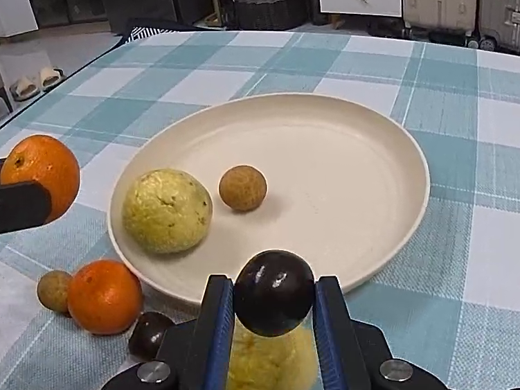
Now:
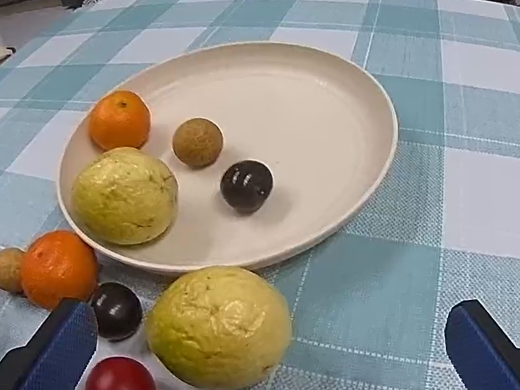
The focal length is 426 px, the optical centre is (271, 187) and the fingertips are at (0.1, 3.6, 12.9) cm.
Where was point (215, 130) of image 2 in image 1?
[259, 177]
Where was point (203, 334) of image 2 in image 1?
[238, 365]
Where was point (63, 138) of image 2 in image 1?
[113, 171]
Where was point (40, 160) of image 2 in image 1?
[89, 189]
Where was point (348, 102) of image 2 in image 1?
[385, 157]
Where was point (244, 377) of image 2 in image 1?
out of view
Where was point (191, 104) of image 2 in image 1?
[237, 150]
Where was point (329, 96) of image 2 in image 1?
[367, 151]
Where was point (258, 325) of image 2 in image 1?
[288, 361]
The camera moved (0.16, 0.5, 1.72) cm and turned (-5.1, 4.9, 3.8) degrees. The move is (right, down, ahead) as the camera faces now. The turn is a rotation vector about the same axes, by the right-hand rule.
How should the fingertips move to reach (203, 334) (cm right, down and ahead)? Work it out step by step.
Match in image 1: (238, 365)
Lens distortion: too large to triangulate
Depth ≈ 13.5 cm
Right of the camera ≈ -2.3 cm
Down from the camera ≈ 4.9 cm
From the fingertips = (right, down, depth) - fingertips = (-2.3, 4.9, 13.5) - (0.1, 3.6, 12.9) = (-2.4, 1.3, 0.6) cm
Would the fingertips close on that exact spot? maybe
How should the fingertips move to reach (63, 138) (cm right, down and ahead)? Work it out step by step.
Match in image 1: (113, 171)
Lens distortion: too large to triangulate
Depth ≈ 31.0 cm
Right of the camera ≈ -16.7 cm
Down from the camera ≈ -3.9 cm
From the fingertips = (right, down, depth) - fingertips = (-16.7, -3.9, 31.0) - (0.1, 3.6, 12.9) = (-16.8, -7.5, 18.1) cm
Would the fingertips close on that exact spot? no
